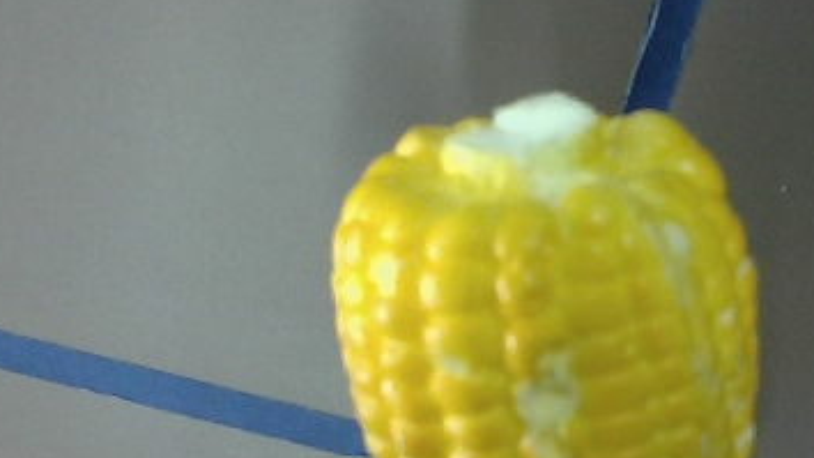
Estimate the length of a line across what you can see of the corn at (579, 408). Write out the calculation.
Actual size ≈ 4.9 cm
Edges: (357, 408), (753, 408)
Apparent size = 753 - 357 = 396 px
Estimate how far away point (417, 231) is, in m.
0.12
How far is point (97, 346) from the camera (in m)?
0.26
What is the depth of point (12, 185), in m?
0.25
